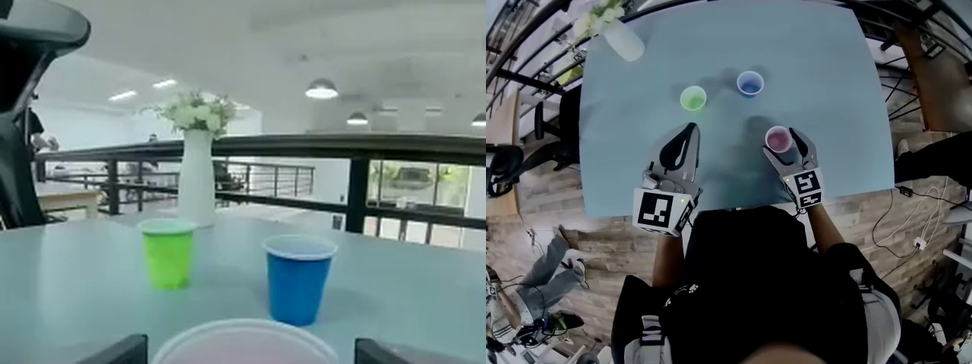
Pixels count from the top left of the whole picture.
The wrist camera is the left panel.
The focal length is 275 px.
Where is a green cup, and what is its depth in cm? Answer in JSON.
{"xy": [166, 251], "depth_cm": 31.5}
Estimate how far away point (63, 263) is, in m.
0.394
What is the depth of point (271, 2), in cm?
365.0
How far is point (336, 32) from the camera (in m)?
4.175
